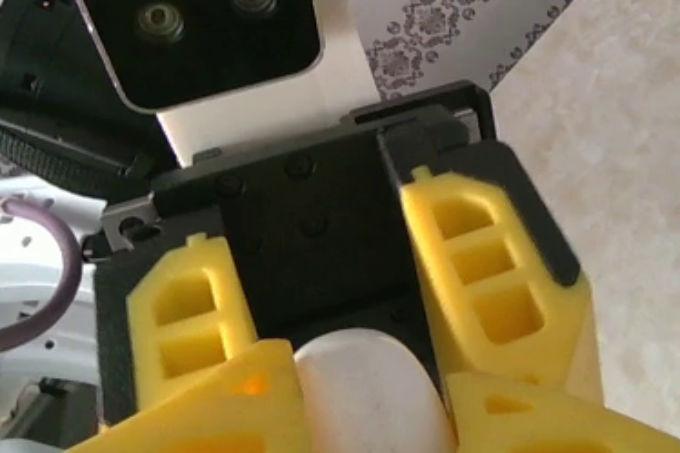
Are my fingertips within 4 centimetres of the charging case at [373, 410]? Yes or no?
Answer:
yes
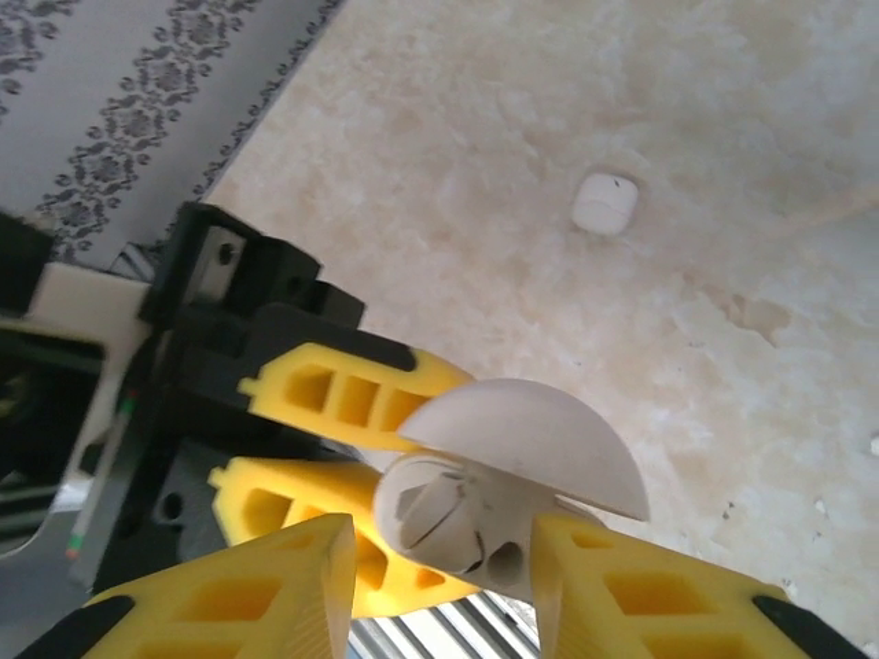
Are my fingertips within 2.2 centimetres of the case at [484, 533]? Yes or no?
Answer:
yes
